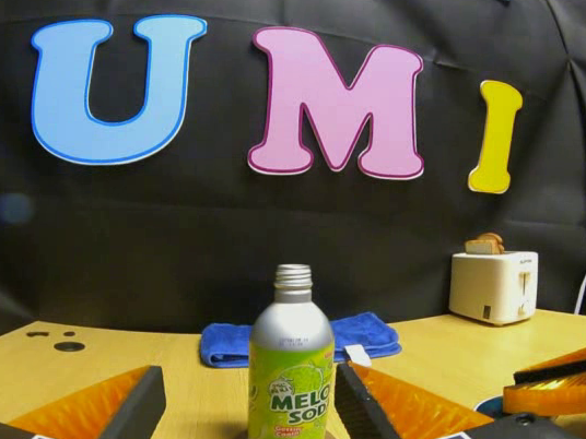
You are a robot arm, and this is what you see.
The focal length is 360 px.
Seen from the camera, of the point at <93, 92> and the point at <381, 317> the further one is the point at <381, 317>.
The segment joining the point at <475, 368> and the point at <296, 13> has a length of 79.0 centimeters.
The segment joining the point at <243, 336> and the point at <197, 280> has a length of 14.6 centimeters.
